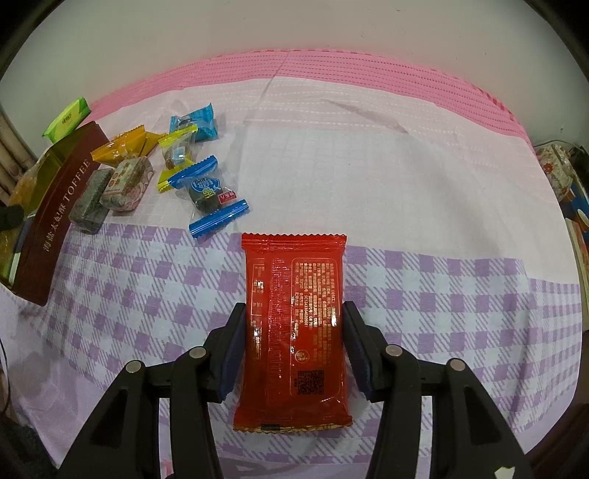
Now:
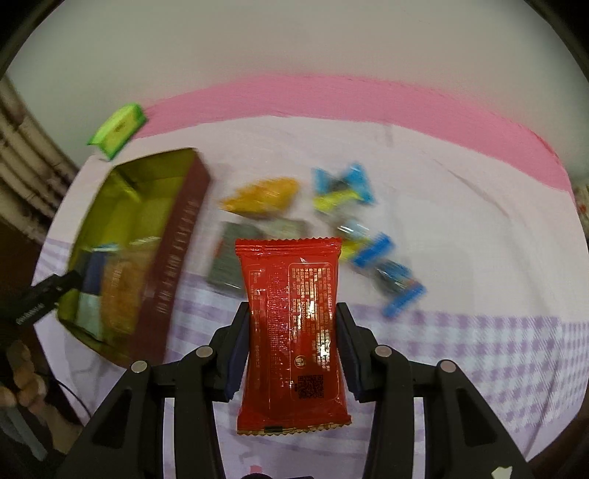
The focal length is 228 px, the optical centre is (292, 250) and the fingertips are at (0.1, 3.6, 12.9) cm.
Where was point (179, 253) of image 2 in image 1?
[65, 202]
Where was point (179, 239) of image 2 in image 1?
[69, 191]
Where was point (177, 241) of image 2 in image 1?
[67, 193]
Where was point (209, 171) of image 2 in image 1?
[103, 138]
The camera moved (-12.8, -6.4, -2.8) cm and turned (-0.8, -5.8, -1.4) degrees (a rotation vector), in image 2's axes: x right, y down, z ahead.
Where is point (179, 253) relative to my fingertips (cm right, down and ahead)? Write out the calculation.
Same point in image 1: (65, 202)
Lens distortion: too large to triangulate
Depth by eye ≈ 21.5 cm
Right of the camera ≈ -11.7 cm
Down from the camera ≈ 0.3 cm
Offset = (right, down, depth) - fingertips = (-11.7, 0.3, 21.5) - (0.1, 3.6, 12.9) = (-11.8, -3.3, 8.6) cm
Is that point where the fingertips would close? no
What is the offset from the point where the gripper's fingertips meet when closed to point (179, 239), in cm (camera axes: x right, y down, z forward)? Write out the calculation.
Same point in image 1: (69, 191)
Lens distortion: too large to triangulate
Depth by eye ≈ 21.5 cm
Right of the camera ≈ -11.7 cm
Down from the camera ≈ -1.1 cm
Offset = (right, down, depth) - fingertips = (-11.7, -1.1, 21.5) - (0.1, 3.6, 12.9) = (-11.8, -4.7, 8.6) cm
Is that point where the fingertips would close? no
